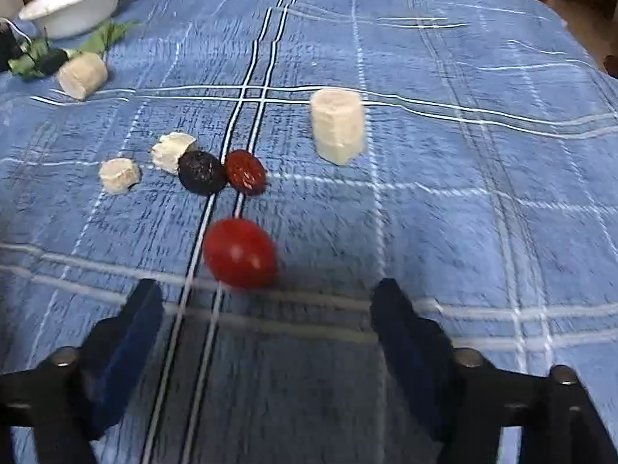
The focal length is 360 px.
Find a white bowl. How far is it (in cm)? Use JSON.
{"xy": [73, 2], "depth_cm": 30.3}
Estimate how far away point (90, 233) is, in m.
0.166
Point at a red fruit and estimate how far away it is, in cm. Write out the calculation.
Pixel: (241, 253)
Endpoints: (202, 254), (276, 254)
Apparent span = 276 − 202 = 74 px
Physical span ≈ 2.8 cm
Distance from the camera = focal length × physical span / apparent span = 360 × 2.8 / 74 = 13.6 cm
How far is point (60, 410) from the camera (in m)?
0.053
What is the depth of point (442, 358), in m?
0.068
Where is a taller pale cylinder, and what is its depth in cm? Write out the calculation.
Pixel: (336, 126)
Endpoints: (335, 87), (342, 165)
Apparent span = √((342 − 335)² + (165 − 87)²) = 78 px
Physical span ≈ 4.0 cm
Distance from the camera = focal length × physical span / apparent span = 360 × 4.0 / 78 = 18.5 cm
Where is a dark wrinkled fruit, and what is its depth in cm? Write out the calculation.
Pixel: (201, 171)
Endpoints: (180, 157), (221, 190)
Apparent span = √((221 − 180)² + (190 − 157)²) = 53 px
Physical span ≈ 2.6 cm
Distance from the camera = focal length × physical span / apparent span = 360 × 2.6 / 53 = 17.7 cm
